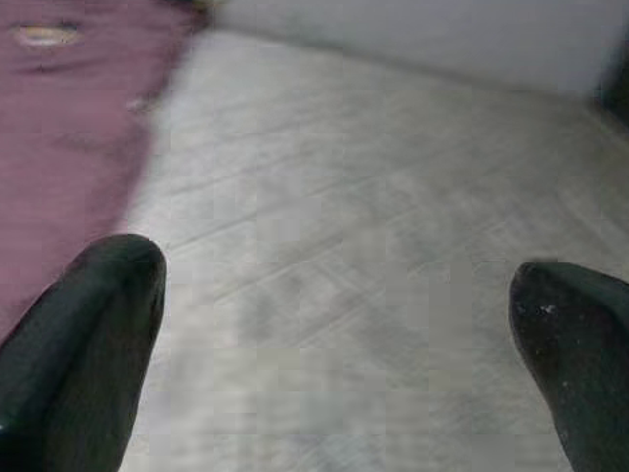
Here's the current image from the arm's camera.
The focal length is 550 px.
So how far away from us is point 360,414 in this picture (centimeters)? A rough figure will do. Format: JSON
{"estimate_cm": 52}
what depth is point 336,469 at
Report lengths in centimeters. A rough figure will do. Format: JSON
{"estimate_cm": 47}
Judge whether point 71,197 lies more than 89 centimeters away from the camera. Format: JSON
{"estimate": false}
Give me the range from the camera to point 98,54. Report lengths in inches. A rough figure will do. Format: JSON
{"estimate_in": 38}
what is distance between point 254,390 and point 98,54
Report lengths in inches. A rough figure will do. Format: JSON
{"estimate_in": 29}
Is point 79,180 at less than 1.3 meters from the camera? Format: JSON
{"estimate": true}
